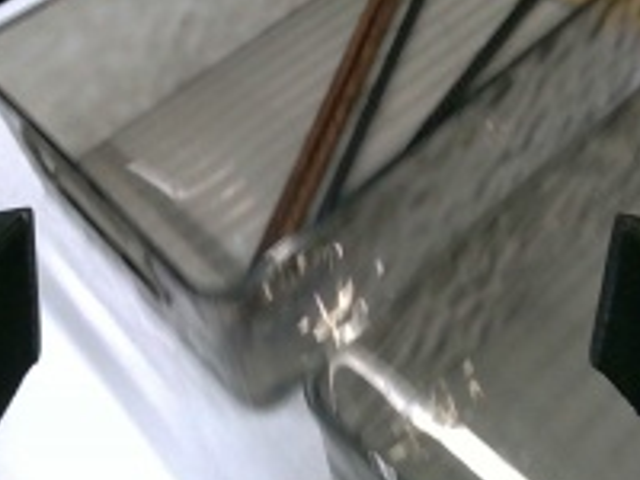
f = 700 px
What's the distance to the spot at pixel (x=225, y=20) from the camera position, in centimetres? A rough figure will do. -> 32 centimetres.
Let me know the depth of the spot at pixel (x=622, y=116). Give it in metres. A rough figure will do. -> 0.20 metres.
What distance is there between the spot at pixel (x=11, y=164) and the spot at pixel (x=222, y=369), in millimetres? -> 163 millimetres.
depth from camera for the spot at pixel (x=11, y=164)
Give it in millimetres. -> 307 millimetres.
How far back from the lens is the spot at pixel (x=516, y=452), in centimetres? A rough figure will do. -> 22 centimetres.
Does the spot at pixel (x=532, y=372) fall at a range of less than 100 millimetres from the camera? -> No.
